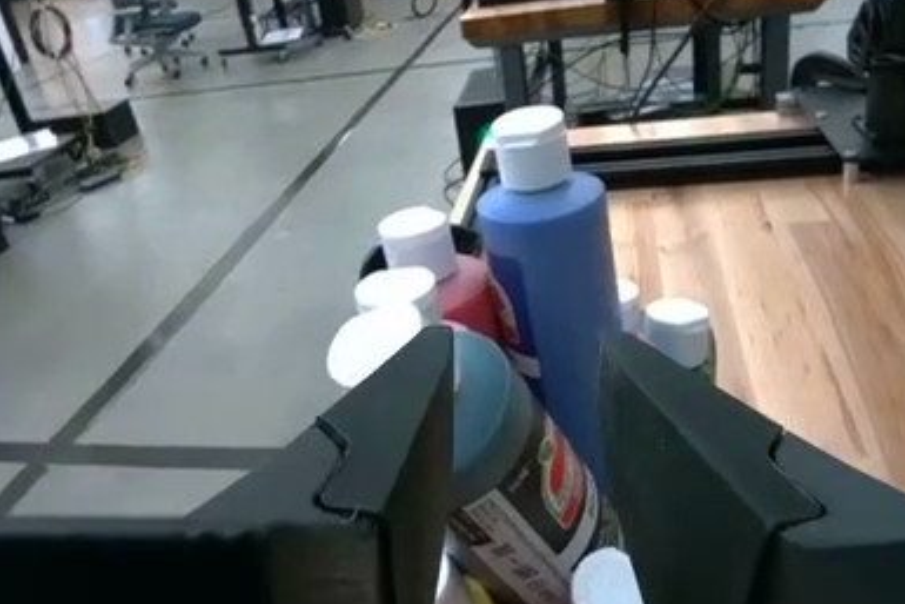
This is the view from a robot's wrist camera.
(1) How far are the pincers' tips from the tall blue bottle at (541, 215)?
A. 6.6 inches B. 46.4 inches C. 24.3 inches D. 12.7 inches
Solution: A
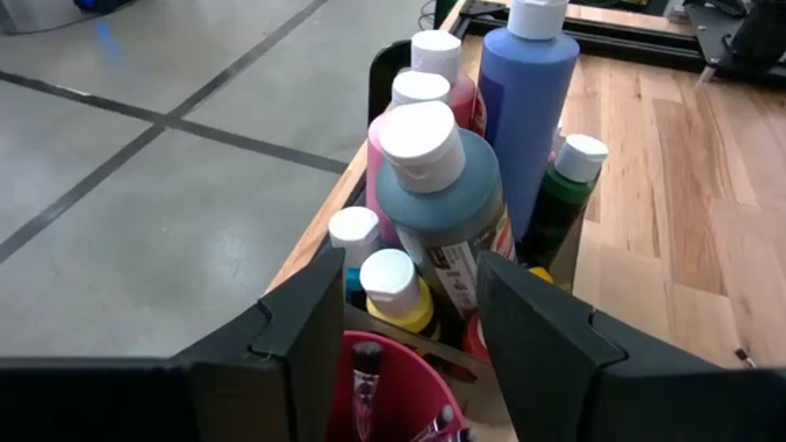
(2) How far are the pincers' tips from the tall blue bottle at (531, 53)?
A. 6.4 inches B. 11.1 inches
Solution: A
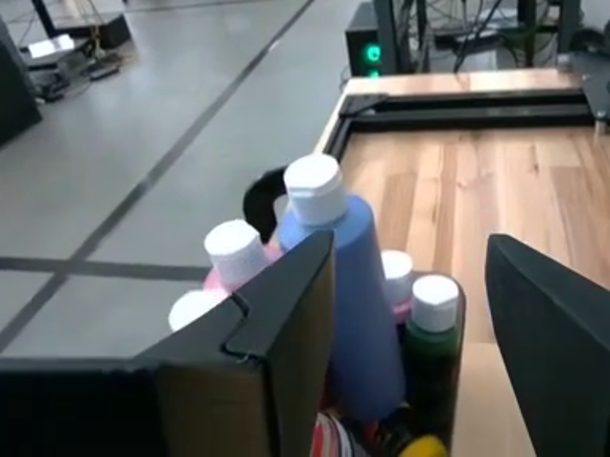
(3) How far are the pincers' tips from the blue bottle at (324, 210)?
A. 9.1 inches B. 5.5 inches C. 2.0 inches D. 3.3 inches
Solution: B
